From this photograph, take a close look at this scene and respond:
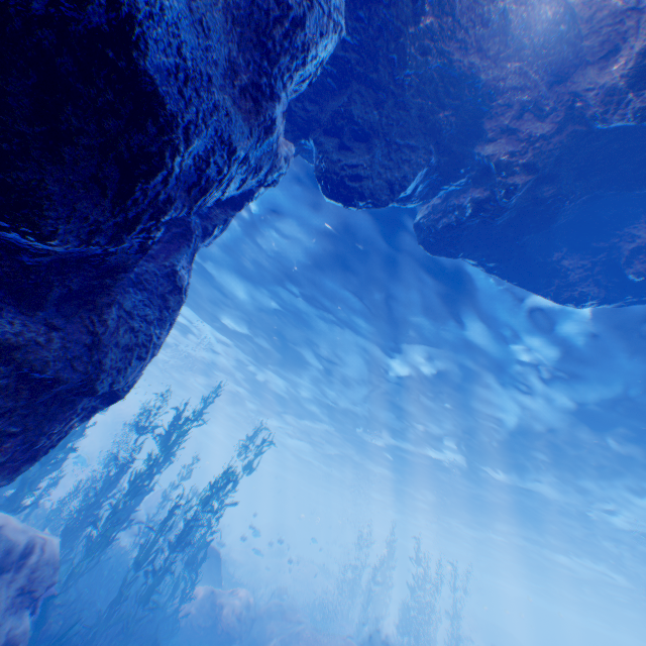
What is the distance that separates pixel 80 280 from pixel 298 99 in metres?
4.99

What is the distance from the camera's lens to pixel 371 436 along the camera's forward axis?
24.9m

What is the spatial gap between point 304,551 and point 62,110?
69152 millimetres

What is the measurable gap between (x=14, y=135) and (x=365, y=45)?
16.7 feet

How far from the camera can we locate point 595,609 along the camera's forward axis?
41.1 meters

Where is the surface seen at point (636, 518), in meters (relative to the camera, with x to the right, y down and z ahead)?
(17.33, 10.80, 17.86)

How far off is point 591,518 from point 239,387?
26528 millimetres

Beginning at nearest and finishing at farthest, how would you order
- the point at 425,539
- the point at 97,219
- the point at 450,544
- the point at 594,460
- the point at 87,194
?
the point at 87,194 → the point at 97,219 → the point at 594,460 → the point at 450,544 → the point at 425,539

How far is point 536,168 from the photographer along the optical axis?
5332mm

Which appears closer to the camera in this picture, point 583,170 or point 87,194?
point 87,194

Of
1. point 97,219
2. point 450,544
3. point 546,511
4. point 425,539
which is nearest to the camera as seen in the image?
point 97,219

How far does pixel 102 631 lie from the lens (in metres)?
8.59

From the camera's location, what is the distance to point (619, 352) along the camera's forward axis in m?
9.99

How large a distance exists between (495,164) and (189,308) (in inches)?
734

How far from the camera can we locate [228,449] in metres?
64.6

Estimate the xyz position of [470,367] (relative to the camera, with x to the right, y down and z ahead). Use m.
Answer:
(6.18, 1.88, 13.50)

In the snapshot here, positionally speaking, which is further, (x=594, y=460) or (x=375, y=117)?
(x=594, y=460)

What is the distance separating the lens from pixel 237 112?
3.14m

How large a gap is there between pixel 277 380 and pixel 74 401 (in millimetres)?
20361

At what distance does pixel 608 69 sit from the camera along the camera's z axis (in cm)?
421

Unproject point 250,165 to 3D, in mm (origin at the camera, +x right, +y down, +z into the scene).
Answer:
(-887, -1941, 3969)

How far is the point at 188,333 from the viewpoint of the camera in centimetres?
2367

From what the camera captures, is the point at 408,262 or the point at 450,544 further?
the point at 450,544
